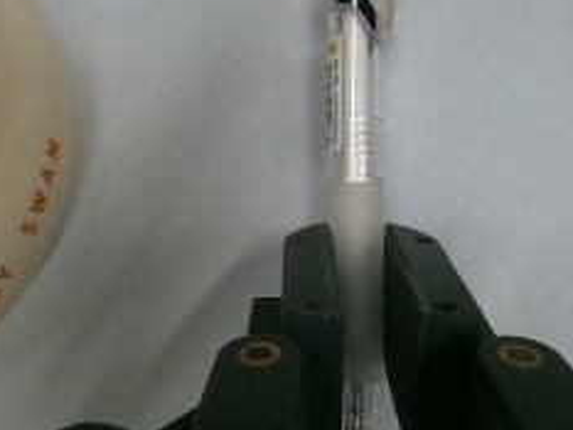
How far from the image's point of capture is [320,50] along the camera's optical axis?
11.9 cm

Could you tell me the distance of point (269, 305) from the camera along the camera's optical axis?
8.8cm

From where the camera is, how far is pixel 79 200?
0.117 m

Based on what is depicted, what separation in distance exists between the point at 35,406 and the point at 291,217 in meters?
0.066

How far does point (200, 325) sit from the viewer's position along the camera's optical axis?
4.42 inches

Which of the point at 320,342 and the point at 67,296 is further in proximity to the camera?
the point at 67,296

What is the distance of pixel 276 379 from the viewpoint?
0.210 ft

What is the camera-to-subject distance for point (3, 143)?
0.089 metres

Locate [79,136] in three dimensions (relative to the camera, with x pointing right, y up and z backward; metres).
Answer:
(-0.045, 0.017, -0.119)

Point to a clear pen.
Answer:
(355, 101)

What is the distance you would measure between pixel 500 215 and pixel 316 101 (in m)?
0.047

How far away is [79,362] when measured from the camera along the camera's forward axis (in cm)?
11.2

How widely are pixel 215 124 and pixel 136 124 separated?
0.057 ft

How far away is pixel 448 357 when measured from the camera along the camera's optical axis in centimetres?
7.1

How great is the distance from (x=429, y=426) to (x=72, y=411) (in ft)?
0.247

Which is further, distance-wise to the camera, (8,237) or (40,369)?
(40,369)

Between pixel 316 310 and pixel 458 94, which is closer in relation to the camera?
pixel 316 310

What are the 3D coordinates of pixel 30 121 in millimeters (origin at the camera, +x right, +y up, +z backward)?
(-44, 16, -94)
